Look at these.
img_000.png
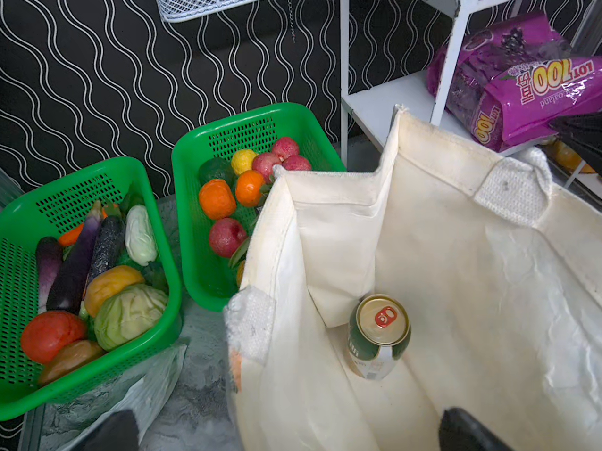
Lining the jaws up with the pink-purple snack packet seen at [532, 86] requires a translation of 11.0 inches right and 3.2 inches up.
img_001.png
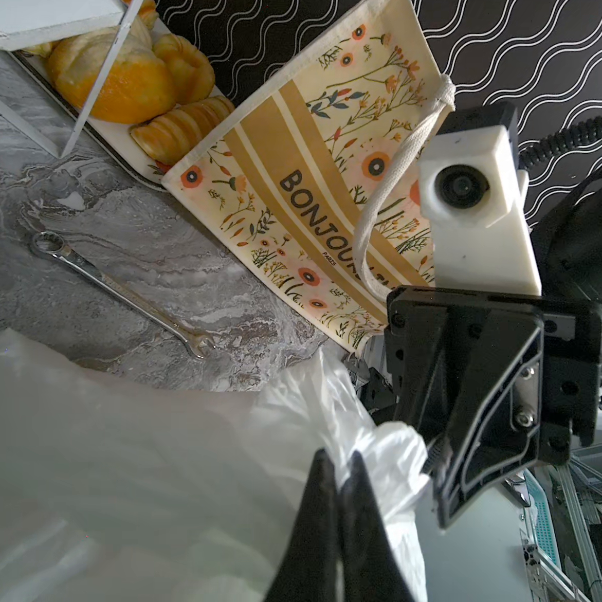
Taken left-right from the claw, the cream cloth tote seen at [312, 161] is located 1.1 inches left.
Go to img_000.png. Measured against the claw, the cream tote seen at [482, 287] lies right.
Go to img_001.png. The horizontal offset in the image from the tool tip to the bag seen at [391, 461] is 0.6 inches right.
